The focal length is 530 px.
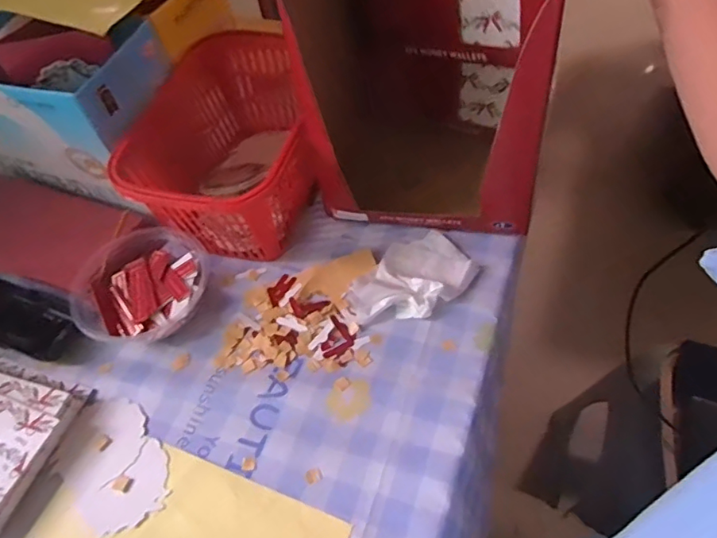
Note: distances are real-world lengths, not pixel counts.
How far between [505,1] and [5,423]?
51.5cm

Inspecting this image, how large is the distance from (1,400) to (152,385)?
0.111m

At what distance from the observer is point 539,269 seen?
1.137m

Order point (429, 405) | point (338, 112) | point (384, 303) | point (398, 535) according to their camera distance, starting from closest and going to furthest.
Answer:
point (398, 535), point (429, 405), point (384, 303), point (338, 112)

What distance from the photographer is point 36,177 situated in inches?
22.54

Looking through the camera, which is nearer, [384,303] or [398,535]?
[398,535]

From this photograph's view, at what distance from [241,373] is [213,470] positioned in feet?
0.261

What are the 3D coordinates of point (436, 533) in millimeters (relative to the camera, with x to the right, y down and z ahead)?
(55, 186, 366)

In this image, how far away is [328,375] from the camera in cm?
44.2

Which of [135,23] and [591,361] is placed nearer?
[135,23]

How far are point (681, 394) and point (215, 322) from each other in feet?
1.963

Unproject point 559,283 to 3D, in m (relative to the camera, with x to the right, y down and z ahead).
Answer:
(0.442, 0.032, 1.124)

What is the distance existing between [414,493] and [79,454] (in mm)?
263

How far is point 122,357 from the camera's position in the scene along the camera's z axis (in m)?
0.472

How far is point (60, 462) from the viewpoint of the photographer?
426mm

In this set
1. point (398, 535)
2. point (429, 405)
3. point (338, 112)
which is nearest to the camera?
point (398, 535)

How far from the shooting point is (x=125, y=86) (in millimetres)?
472

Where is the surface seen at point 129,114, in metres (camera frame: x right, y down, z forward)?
(-0.202, -0.137, 0.483)

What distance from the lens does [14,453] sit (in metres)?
0.411

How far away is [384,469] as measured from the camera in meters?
0.394

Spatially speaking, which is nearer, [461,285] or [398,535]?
[398,535]

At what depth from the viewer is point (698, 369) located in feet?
2.242

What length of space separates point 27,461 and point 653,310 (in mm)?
946
